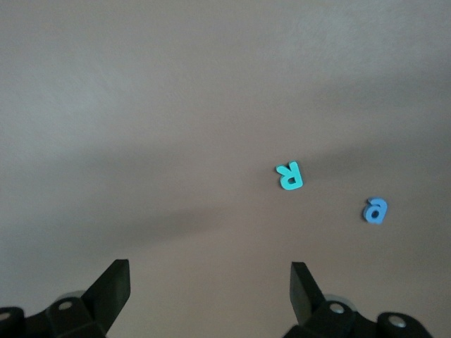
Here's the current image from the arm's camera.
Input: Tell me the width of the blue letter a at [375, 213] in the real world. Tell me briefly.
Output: I'd put it at 0.026 m.
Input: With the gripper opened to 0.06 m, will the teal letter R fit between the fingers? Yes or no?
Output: Yes.
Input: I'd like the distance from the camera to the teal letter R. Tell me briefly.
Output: That's 0.340 m.
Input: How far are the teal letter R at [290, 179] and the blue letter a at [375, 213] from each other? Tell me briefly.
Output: That's roughly 0.121 m.
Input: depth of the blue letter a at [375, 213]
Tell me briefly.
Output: I'd estimate 0.351 m.
